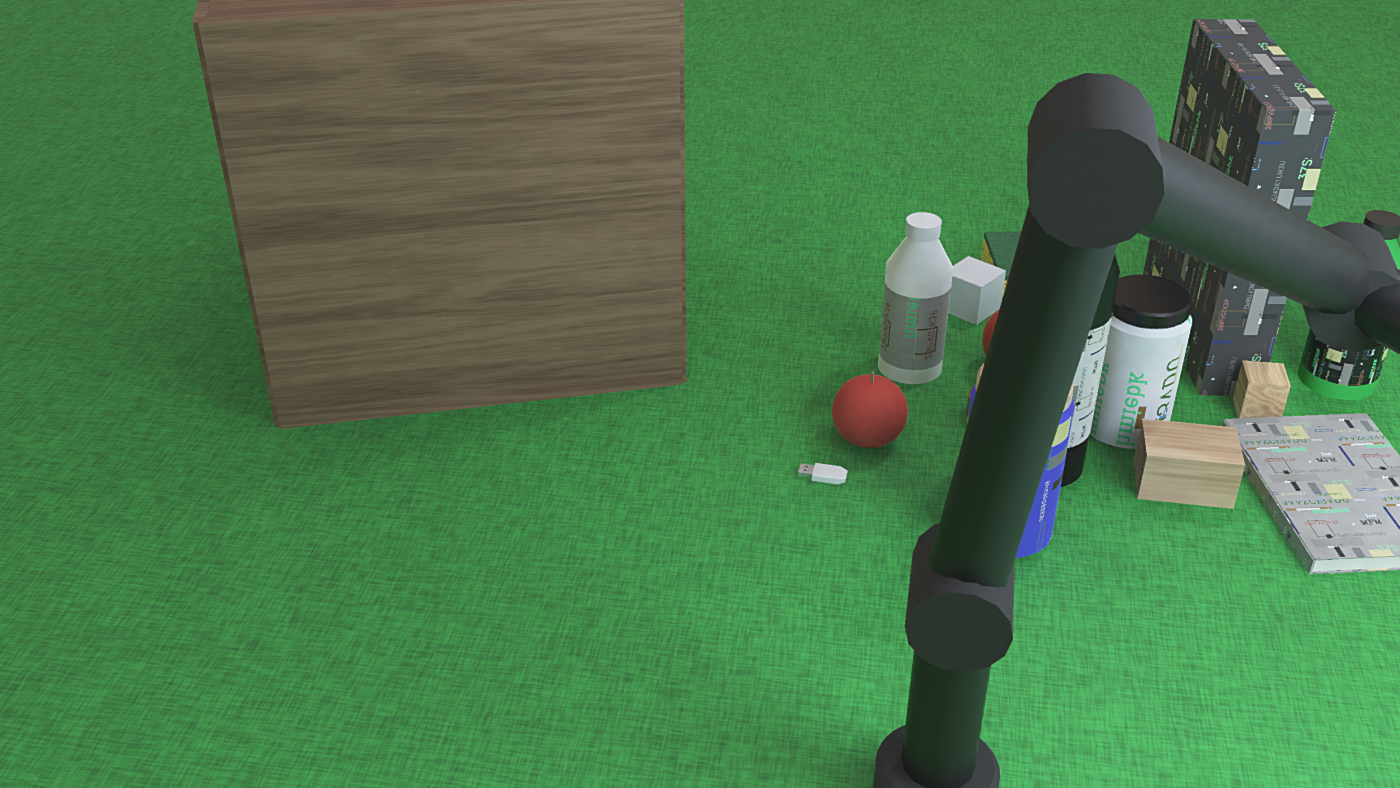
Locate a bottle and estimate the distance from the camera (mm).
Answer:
[915, 304], 1253 mm

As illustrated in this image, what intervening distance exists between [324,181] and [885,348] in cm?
50.7

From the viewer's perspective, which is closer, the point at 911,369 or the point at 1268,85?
the point at 1268,85

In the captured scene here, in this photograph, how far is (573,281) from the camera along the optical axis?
1218 millimetres

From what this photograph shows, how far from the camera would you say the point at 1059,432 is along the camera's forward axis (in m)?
1.04

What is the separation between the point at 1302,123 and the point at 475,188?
2.159 feet

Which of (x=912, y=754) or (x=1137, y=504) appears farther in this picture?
(x=1137, y=504)

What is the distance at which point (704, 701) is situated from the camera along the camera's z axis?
0.98 m

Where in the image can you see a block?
(1261, 390)

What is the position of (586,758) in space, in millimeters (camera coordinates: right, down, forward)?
(-74, 237, 937)

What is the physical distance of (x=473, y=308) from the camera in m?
1.21

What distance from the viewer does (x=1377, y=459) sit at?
118.1 cm

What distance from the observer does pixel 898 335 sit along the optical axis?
4.188 ft

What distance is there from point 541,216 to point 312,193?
18.2 cm

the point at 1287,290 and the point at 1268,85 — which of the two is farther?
the point at 1268,85

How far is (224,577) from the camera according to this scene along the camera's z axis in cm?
108.4

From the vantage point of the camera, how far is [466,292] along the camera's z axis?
3.951ft

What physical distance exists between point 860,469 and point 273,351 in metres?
0.50

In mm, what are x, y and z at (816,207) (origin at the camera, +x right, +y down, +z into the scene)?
(129, -206, 1589)
